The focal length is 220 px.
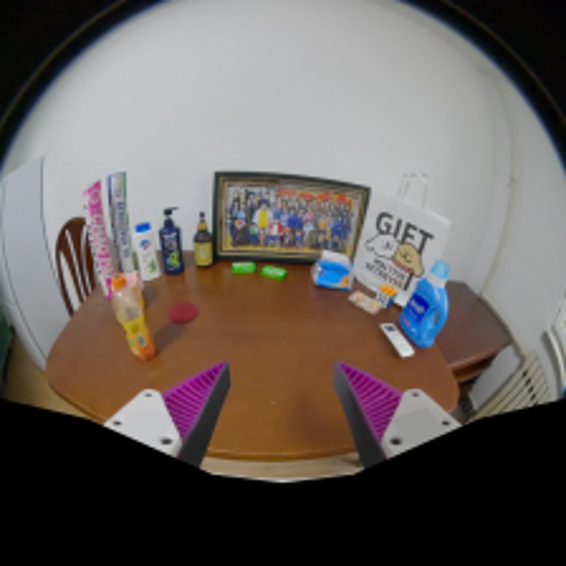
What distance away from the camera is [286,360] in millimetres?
483

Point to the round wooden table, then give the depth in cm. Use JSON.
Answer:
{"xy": [266, 342], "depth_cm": 52.5}

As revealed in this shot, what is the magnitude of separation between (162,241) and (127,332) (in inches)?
15.82

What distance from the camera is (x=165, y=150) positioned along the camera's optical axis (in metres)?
0.677

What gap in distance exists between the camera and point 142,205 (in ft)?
2.566

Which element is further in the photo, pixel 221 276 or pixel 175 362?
pixel 221 276

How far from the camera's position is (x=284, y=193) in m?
0.789

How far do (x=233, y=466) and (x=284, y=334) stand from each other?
0.920 meters

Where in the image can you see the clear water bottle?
[135,317]

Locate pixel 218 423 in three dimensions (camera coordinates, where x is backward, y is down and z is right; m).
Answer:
(-0.329, 0.259, -0.120)

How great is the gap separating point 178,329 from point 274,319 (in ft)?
0.867

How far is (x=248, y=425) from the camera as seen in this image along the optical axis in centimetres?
33.5

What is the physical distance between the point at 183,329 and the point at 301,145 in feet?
2.508

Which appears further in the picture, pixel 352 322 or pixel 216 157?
pixel 216 157

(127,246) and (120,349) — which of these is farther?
(127,246)

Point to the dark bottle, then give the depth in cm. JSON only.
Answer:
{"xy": [203, 243], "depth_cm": 74.0}

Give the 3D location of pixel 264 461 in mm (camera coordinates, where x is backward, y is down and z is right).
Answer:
(-301, 329, -37)

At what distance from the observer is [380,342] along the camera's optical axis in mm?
548

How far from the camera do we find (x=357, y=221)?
33.98 inches

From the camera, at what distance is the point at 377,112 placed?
65.2 cm
